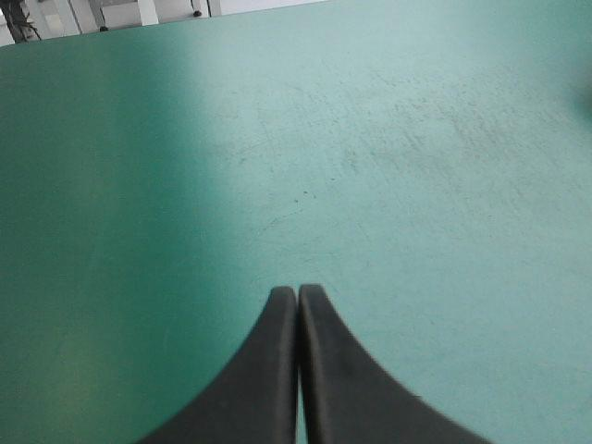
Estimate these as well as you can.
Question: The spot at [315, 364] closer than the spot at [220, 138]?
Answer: yes

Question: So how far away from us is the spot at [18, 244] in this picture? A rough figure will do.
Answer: 37 cm

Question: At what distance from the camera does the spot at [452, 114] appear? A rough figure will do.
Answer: 48 cm

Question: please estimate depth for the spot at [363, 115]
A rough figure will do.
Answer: 48 cm

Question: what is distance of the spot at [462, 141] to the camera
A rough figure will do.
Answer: 44 cm

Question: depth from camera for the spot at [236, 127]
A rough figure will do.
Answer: 48 cm

